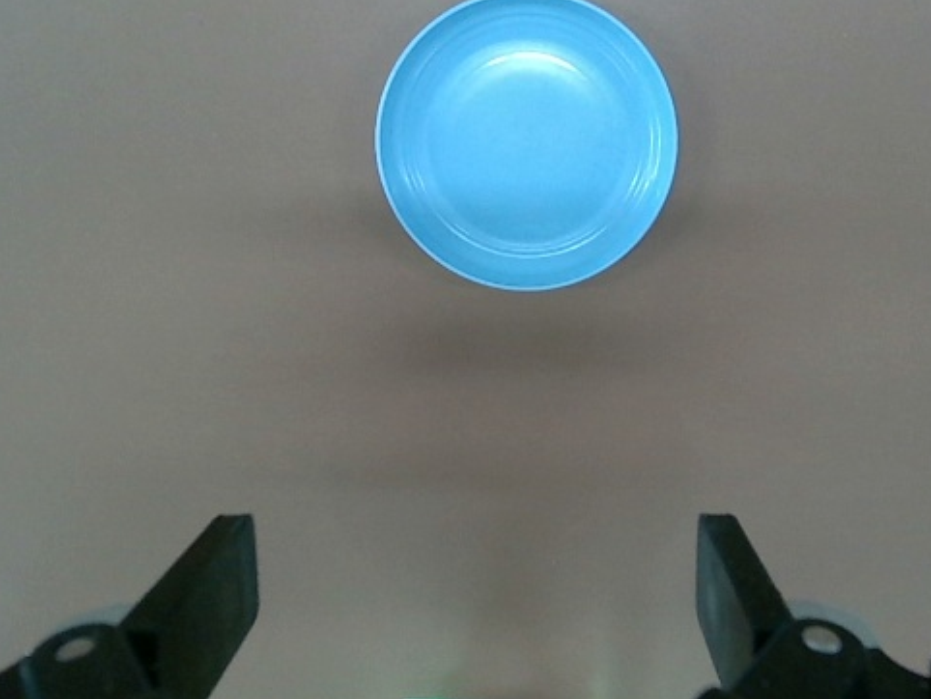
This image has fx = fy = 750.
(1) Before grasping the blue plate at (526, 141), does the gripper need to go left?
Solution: No
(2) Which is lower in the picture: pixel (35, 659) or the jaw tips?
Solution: Pixel (35, 659) is lower in the picture.
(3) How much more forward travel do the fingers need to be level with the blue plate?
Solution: About 35.6 cm, forward only.
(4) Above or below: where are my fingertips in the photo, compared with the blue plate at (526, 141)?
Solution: The fingertips appear below the blue plate at (526, 141) in the photo.
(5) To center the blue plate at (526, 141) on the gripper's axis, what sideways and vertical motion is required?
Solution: Go 1.0 cm right and 10.3 cm up.
